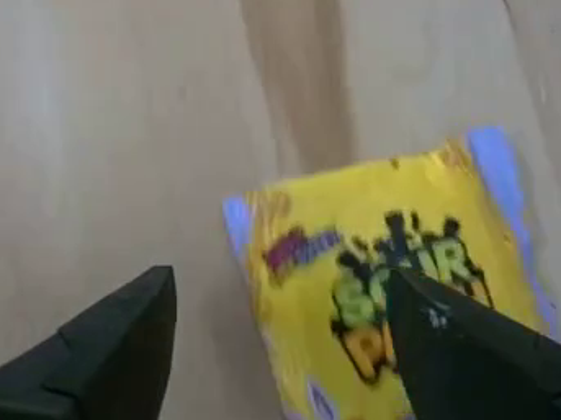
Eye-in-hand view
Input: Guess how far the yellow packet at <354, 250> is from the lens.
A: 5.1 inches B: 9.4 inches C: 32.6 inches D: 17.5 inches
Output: A
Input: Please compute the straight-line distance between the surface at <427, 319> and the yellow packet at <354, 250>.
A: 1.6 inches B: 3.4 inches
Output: A
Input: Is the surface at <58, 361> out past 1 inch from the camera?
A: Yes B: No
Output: A
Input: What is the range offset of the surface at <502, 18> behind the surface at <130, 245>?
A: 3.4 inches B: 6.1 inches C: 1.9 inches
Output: C
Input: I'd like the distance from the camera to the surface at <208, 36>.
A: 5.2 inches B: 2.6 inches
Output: A
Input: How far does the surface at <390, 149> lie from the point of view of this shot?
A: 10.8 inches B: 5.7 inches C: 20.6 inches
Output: B
